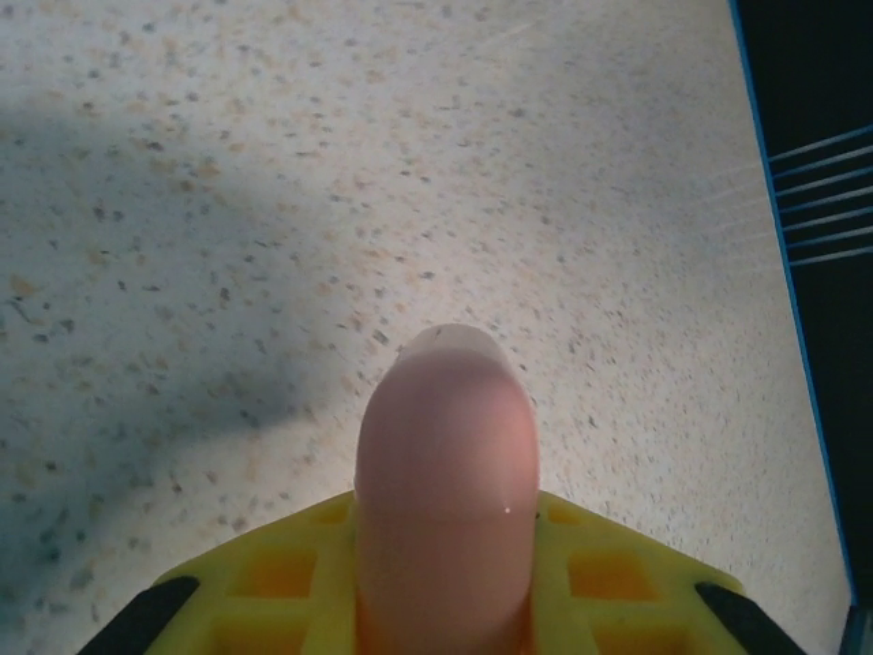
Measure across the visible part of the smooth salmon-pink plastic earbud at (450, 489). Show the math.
Real size ≈ 2.1 cm
Edge pixels: (356, 489), (538, 489)
Apparent size = 538 − 356 = 182 px
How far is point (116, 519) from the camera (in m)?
0.10
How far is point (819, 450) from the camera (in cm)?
48.9
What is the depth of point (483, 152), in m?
0.19
